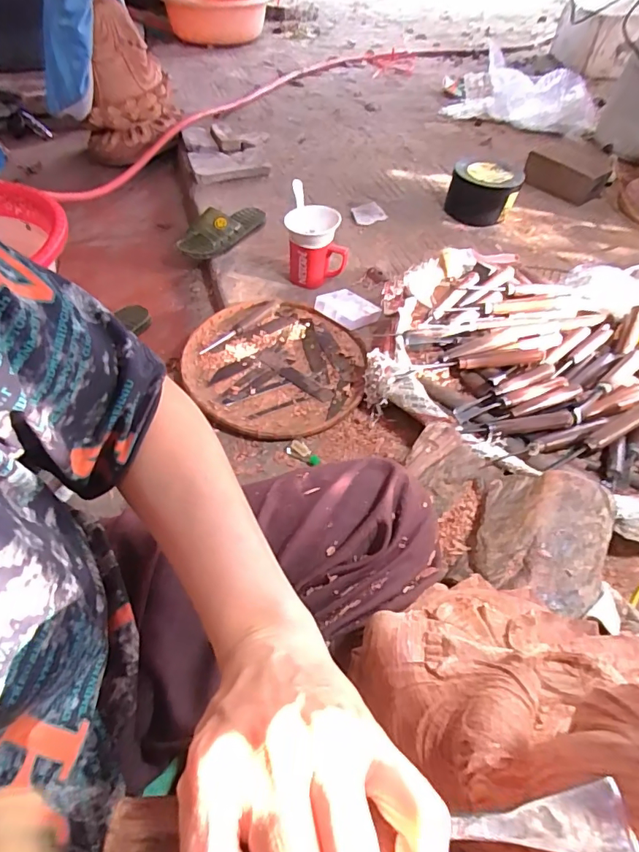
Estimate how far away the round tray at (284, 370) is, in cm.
74.5
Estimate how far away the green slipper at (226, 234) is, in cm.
99.6
